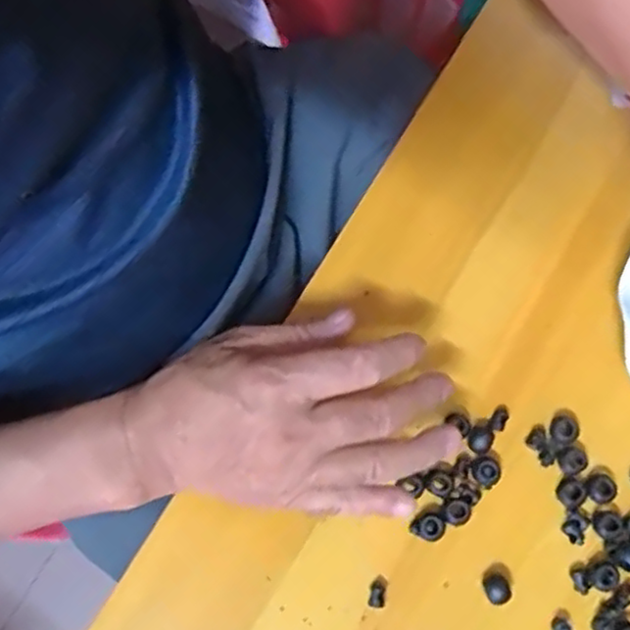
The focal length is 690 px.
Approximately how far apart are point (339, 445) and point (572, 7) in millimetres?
236

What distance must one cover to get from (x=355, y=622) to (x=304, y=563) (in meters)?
0.04

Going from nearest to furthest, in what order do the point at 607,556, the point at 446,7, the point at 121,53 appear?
the point at 121,53, the point at 607,556, the point at 446,7

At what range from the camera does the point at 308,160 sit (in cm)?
49.4

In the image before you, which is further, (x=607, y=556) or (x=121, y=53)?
(x=607, y=556)

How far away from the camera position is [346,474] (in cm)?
32.2

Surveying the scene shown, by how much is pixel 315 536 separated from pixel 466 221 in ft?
0.68

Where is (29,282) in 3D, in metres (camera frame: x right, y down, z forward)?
(-0.139, -0.016, 0.331)

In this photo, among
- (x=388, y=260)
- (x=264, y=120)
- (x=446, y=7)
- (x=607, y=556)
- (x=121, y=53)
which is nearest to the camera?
(x=121, y=53)

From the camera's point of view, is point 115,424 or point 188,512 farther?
point 188,512

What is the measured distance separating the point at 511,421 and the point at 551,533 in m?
0.06

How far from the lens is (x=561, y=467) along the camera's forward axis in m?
0.38

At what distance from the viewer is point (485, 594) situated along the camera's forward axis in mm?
365

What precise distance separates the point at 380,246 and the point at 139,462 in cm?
19.1

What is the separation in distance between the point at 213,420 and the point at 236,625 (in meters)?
0.12

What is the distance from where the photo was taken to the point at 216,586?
14.44 inches

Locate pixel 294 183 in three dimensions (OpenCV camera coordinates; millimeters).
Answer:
(-15, -94, 493)

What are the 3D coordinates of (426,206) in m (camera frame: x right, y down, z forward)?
(0.069, -0.067, 0.430)

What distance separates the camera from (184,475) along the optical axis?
1.092 feet

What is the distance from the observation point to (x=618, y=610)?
1.187 feet

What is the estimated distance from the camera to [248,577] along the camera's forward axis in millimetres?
368

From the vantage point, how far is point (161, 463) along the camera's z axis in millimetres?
334

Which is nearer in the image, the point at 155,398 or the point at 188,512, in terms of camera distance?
the point at 155,398
